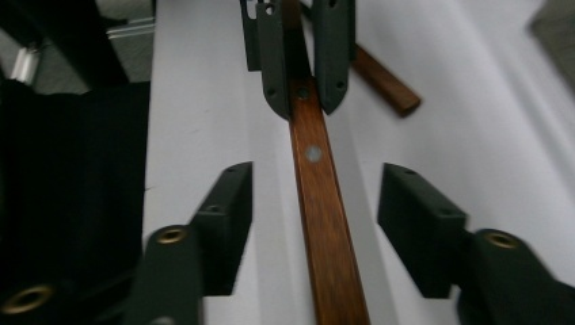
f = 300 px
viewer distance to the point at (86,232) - 217 millimeters
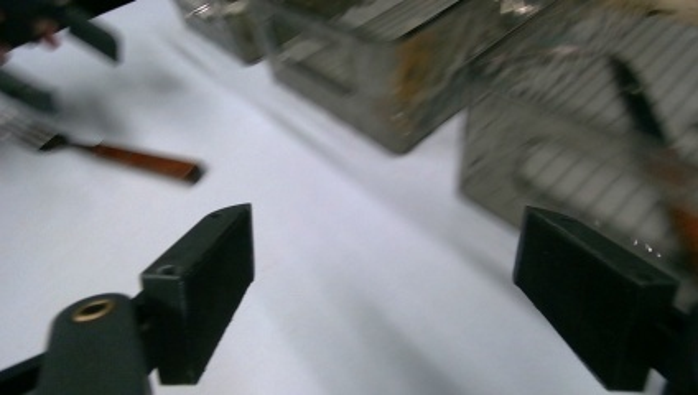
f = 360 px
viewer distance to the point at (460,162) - 181 millimeters
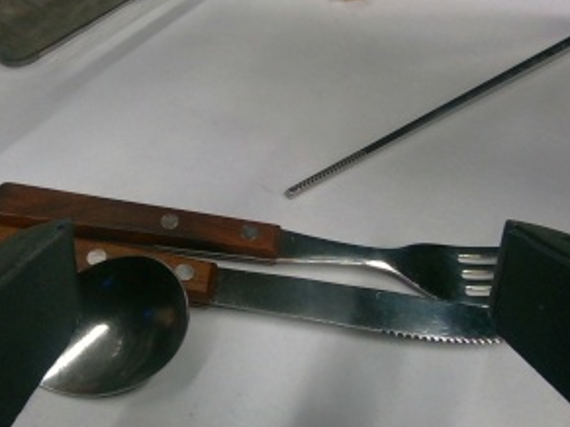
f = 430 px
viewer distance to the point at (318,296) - 137 millimeters
